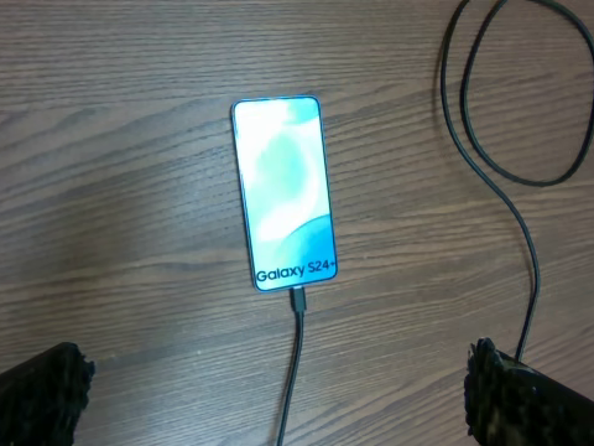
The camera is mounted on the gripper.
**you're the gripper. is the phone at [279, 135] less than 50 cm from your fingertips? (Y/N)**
Y

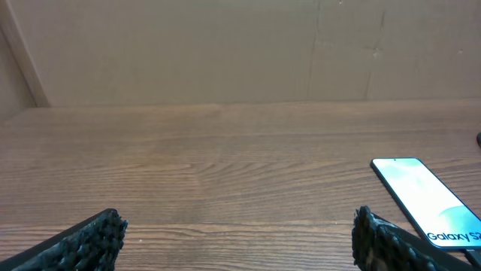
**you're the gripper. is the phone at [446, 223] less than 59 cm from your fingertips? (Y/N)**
Y

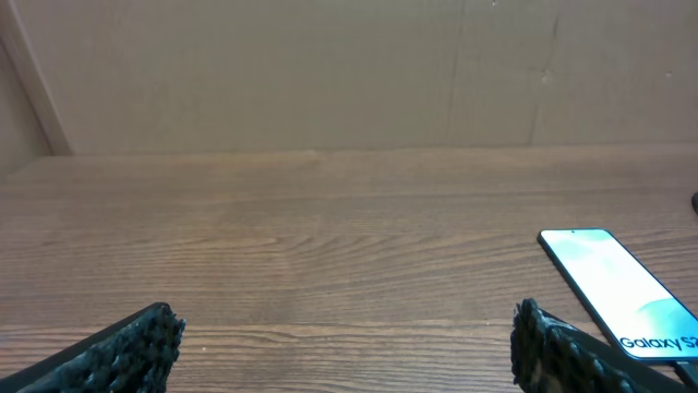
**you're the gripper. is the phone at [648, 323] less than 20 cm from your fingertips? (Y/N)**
N

